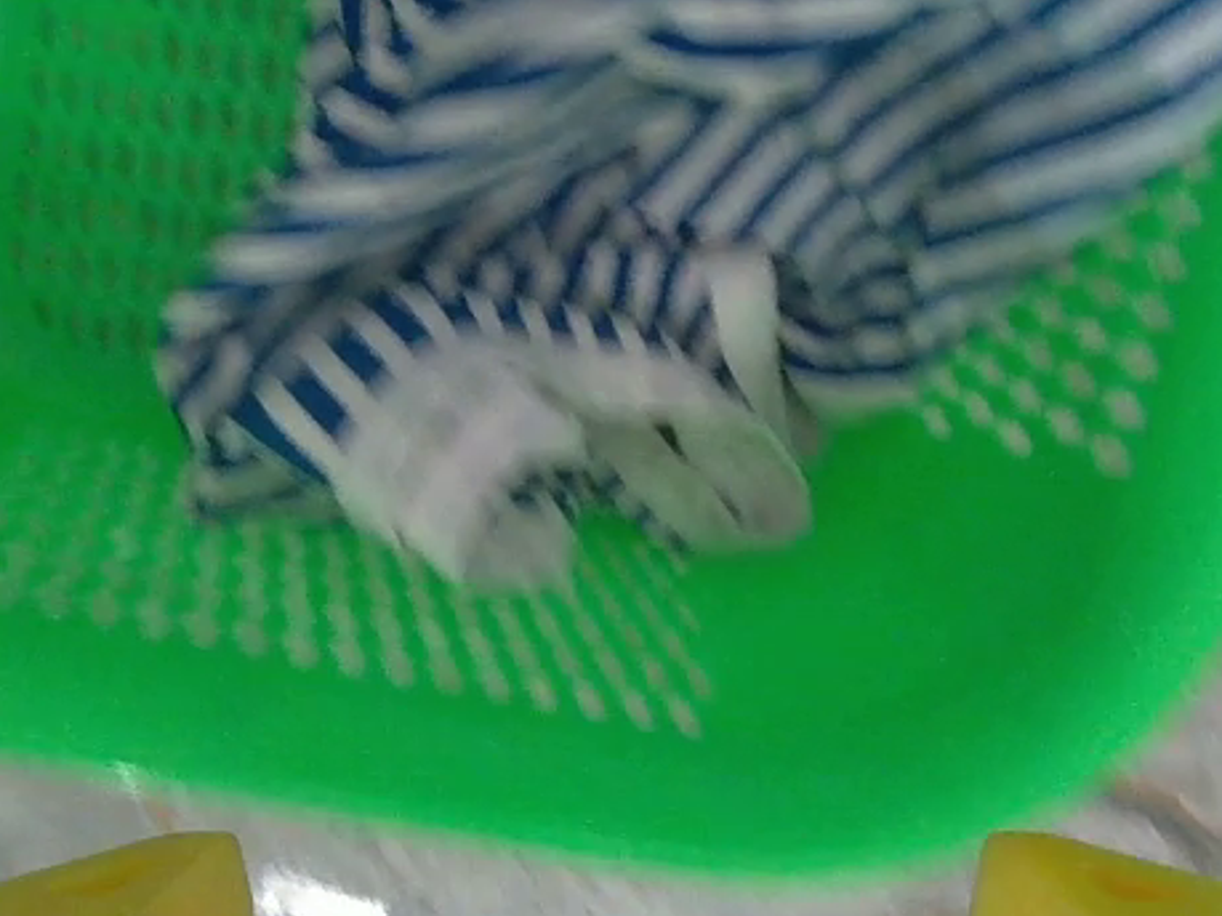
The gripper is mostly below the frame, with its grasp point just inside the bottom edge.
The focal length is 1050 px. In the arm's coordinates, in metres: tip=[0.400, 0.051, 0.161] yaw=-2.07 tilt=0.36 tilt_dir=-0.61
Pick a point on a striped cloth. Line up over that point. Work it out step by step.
Striped cloth: at (674, 153)
Going straight down, the gripper lands at: (593, 702)
Offset right in the image ≈ 0.016 m
Offset up in the image ≈ 0.088 m
Image right, in the arm's axes = (cos(yaw), sin(yaw)) = (cos(-2.07), sin(-2.07)) = (-0.479, -0.878)
Image up, in the arm's axes = (-sin(yaw), cos(yaw)) = (0.878, -0.479)
Move = offset right · image right + offset up · image up = 0.016 · (-0.479, -0.878) + 0.088 · (0.878, -0.479) = (0.070, -0.056) m
Target = tip + move = (0.400, 0.051) + (0.070, -0.056) = (0.470, -0.005) m
Length of the move = √(0.070² + (-0.056)²) = 0.090 m
Lined up already (within 0.02 m)? 0.090 ≥ 0.02, so no
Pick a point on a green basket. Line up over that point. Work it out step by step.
Green basket: at (11, 70)
Going straight down, the gripper lands at: (593, 702)
Offset right in the image ≈ -0.119 m
Offset up in the image ≈ 0.113 m
Image right, in the arm's axes = (cos(yaw), sin(yaw)) = (cos(-2.07), sin(-2.07)) = (-0.479, -0.878)
Image up, in the arm's axes = (-sin(yaw), cos(yaw)) = (0.878, -0.479)
Move = offset right · image right + offset up · image up = -0.119 · (-0.479, -0.878) + 0.113 · (0.878, -0.479) = (0.156, 0.050) m
Target = tip + move = (0.400, 0.051) + (0.156, 0.050) = (0.556, 0.101) m
Length of the move = √(0.156² + 0.050²) = 0.164 m
Lined up already (within 0.02 m)? 0.164 ≥ 0.02, so no
